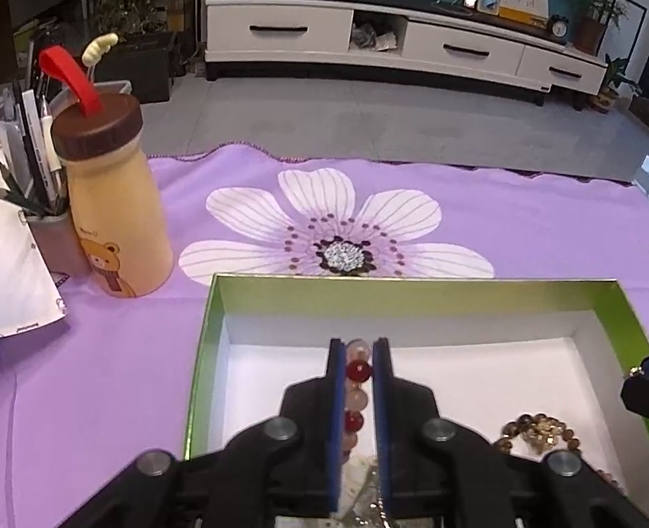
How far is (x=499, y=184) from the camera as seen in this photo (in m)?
0.442

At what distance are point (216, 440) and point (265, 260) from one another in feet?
0.524

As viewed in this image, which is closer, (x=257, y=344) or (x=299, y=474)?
(x=299, y=474)

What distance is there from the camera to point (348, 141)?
1.338 metres

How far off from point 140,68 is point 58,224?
1.394 metres

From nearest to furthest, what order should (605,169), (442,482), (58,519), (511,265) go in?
(442,482) → (58,519) → (511,265) → (605,169)

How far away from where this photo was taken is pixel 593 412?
24.3 cm

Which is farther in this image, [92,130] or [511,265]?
[511,265]

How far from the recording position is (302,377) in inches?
10.14

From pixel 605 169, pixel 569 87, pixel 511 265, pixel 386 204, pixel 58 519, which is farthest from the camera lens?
pixel 569 87

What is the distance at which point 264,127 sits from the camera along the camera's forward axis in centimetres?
135.4

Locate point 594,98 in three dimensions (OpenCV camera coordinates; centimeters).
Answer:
(161.5, -98.9, 190.9)

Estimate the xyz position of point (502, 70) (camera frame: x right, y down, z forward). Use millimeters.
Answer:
(836, -921, 1654)

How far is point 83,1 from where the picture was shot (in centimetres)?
241.9

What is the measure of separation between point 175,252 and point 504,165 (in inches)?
52.67

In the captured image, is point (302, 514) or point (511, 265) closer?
point (302, 514)

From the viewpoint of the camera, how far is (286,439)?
78 millimetres

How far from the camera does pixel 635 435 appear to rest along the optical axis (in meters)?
0.201

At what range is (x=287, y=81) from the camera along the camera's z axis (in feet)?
5.371

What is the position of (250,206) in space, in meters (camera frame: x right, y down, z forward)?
(-0.068, -0.052, 0.368)

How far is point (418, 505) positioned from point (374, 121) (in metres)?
1.520

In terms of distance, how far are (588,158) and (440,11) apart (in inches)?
37.15

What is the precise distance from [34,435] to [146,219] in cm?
17.1
